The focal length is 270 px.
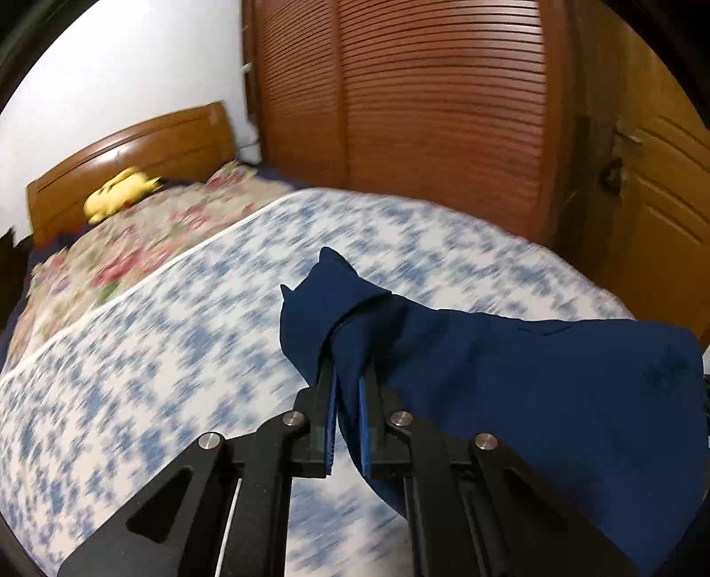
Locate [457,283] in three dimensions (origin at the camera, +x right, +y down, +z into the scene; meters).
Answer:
(0.173, -0.025, 0.408)

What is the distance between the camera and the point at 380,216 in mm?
564

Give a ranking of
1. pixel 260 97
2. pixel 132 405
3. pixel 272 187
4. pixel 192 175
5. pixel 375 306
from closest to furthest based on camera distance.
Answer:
pixel 375 306 → pixel 132 405 → pixel 272 187 → pixel 260 97 → pixel 192 175

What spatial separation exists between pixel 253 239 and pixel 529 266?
56.2cm

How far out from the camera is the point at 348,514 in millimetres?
185

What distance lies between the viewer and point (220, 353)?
35.1 cm

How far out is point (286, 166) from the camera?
1.252 meters

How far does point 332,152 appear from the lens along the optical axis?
953 millimetres

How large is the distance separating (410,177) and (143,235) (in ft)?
3.108

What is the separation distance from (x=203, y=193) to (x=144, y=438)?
43.44 inches

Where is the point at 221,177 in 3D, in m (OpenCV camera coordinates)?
(-0.660, -0.635, 1.223)

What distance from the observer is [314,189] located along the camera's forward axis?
711mm

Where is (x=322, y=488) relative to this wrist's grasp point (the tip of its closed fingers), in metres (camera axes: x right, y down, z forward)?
(-0.023, 0.138, 0.077)

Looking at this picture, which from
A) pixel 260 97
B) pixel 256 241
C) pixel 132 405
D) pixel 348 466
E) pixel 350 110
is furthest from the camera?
pixel 260 97

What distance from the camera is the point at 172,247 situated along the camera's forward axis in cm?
64.4

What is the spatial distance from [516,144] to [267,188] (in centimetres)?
83.5

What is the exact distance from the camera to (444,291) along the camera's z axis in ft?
1.311

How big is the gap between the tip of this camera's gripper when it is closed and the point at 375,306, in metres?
0.034

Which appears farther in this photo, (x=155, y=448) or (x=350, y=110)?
(x=350, y=110)

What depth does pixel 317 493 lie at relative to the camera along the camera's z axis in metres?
0.203

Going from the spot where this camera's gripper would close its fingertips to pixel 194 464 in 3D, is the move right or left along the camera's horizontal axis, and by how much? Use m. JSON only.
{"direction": "left", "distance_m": 0.042}

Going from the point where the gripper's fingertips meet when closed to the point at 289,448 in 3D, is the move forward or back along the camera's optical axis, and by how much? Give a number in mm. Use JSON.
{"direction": "back", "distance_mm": 61}

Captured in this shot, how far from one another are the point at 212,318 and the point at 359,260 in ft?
0.876

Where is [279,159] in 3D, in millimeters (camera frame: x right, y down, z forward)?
(-354, -729, 1268)

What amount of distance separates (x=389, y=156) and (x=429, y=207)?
29.8 cm

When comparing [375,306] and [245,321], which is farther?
[245,321]

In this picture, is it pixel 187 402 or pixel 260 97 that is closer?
pixel 187 402
